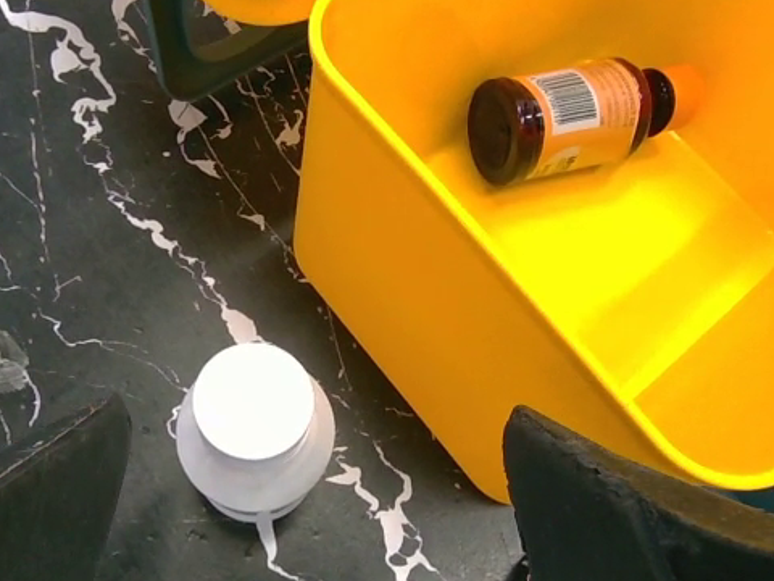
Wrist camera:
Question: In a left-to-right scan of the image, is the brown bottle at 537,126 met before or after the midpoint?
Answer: after

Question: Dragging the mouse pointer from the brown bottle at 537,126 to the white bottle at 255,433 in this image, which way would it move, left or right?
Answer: left

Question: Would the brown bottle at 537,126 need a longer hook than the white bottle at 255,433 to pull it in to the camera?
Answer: yes

